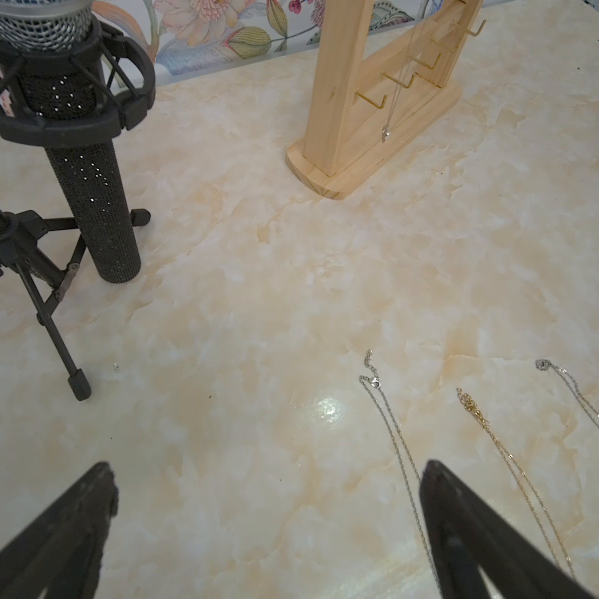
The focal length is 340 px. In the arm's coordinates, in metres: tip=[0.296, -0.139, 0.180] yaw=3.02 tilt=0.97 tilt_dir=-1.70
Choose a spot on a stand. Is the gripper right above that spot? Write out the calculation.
Stand: pixel (335, 93)
Where the gripper would land: (268, 484)
Offset right in the picture ~ 0.055 m
Offset up in the picture ~ 0.275 m
Picture right, in the arm's axes = (cos(yaw), sin(yaw)) = (cos(3.02), sin(3.02)) = (-0.993, 0.121)
Picture up, in the arm's axes = (-sin(yaw), cos(yaw)) = (-0.121, -0.993)
Move = offset right * picture right + offset up * picture up = 0.055 * (-0.993, 0.121) + 0.275 * (-0.121, -0.993) = (-0.088, -0.266) m
New position = tip + move = (0.296, -0.139) + (-0.088, -0.266) = (0.208, -0.405) m
Length of the move = sqrt((-0.088)**2 + (-0.266)**2) = 0.280 m
Lined up (within 0.02 m)? 0.280 >= 0.02, so no
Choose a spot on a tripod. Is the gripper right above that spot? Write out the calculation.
Tripod: pixel (0, 228)
Where the gripper would land: (268, 484)
Offset right in the picture ~ -0.178 m
Offset up in the picture ~ 0.139 m
Picture right, in the arm's axes = (cos(yaw), sin(yaw)) = (cos(3.02), sin(3.02)) = (-0.993, 0.121)
Picture up, in the arm's axes = (-sin(yaw), cos(yaw)) = (-0.121, -0.993)
Move = offset right * picture right + offset up * picture up = -0.178 * (-0.993, 0.121) + 0.139 * (-0.121, -0.993) = (0.160, -0.160) m
New position = tip + move = (0.296, -0.139) + (0.160, -0.160) = (0.456, -0.299) m
Length of the move = sqrt(0.160**2 + (-0.160)**2) = 0.226 m
Lined up (within 0.02 m)? 0.226 >= 0.02, so no
